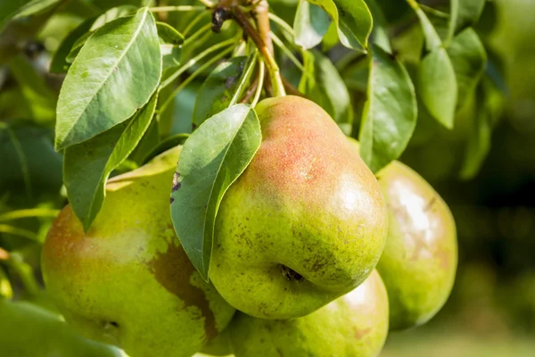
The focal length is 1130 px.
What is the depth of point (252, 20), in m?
0.504
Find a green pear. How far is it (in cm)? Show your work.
Position in the image: (297, 218)
Edges: (274, 318), (322, 109)
Size in pixels = √((322 − 274)² + (318 − 109)²) = 214 px
True size ≈ 8.2 cm
Distance from the camera = focal length × true size ÷ size in pixels = 1130 × 8.2 ÷ 214 = 43.3 cm
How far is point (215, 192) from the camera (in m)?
0.426
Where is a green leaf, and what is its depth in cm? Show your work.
Position in the image: (210, 178)
Edges: (184, 249), (237, 104)
Size in pixels = √((237 − 184)² + (249 − 104)²) = 154 px
True size ≈ 5.9 cm
Distance from the camera = focal length × true size ÷ size in pixels = 1130 × 5.9 ÷ 154 = 43.3 cm
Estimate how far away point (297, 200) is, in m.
0.420
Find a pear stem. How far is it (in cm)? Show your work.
Position in the image: (262, 44)
Edges: (239, 6), (283, 95)
Size in pixels = √((283 − 239)² + (95 − 6)²) = 99 px
True size ≈ 4.3 cm
Distance from the camera = focal length × true size ÷ size in pixels = 1130 × 4.3 ÷ 99 = 49.1 cm
